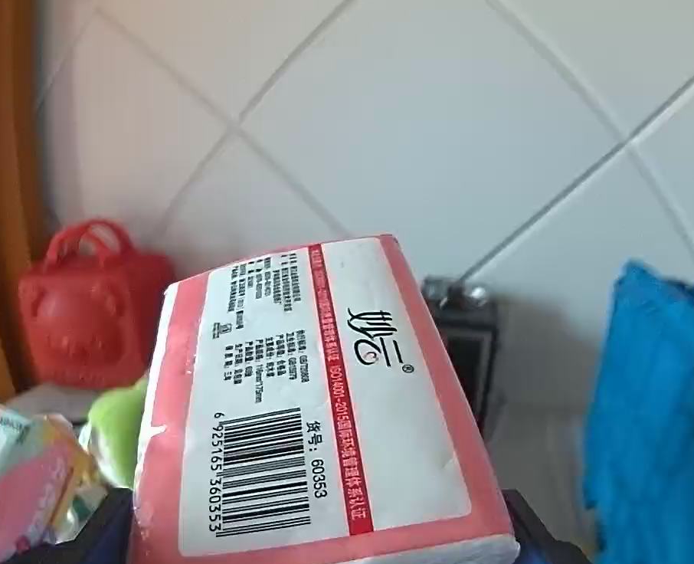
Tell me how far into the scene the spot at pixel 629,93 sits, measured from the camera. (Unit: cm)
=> approx. 55.1 centimetres
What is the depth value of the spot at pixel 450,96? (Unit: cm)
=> approx. 62.2 centimetres
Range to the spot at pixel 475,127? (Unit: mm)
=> approx. 626 millimetres
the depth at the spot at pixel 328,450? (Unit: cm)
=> approx. 9.5 centimetres
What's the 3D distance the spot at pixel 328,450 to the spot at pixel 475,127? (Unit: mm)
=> approx. 618 millimetres
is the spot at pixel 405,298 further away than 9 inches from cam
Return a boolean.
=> false
